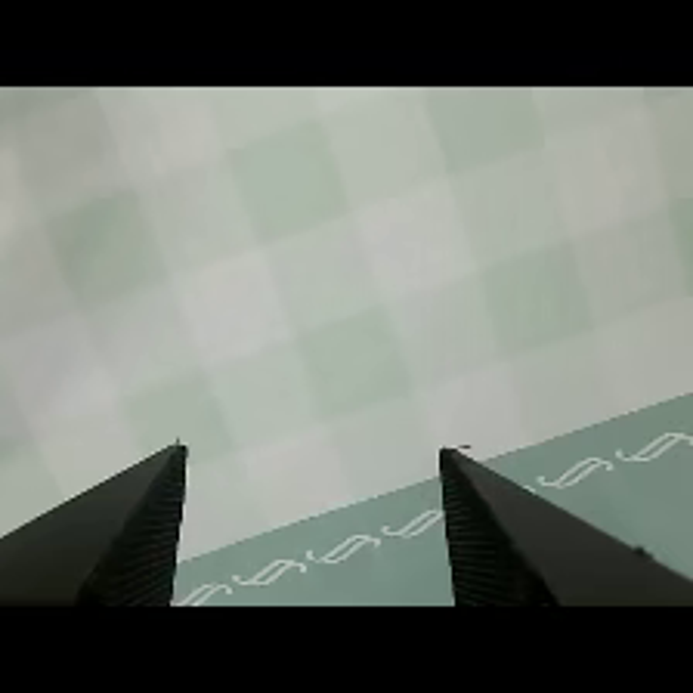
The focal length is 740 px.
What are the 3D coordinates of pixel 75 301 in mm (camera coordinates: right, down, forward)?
(-98, -23, 296)

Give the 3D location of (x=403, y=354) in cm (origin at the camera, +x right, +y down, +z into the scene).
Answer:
(3.2, -0.2, 29.8)

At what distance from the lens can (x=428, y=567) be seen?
318 mm

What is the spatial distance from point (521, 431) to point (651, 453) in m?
0.054

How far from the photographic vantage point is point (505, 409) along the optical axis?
0.302m

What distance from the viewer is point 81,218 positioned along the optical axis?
289 millimetres

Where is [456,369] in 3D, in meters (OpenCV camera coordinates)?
(0.054, 0.005, 0.299)

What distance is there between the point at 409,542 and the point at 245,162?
0.170 metres

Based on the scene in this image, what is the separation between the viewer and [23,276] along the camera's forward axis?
294 millimetres

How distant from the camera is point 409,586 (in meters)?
0.320

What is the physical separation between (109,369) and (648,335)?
21.6cm

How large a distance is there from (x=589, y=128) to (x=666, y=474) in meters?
0.144

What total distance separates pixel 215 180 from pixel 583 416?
17.4 centimetres

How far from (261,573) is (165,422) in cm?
7.8

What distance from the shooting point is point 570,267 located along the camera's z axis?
29.0cm

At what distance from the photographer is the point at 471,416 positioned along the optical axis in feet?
0.994

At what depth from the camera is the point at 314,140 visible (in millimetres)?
282

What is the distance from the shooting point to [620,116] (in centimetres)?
27.8
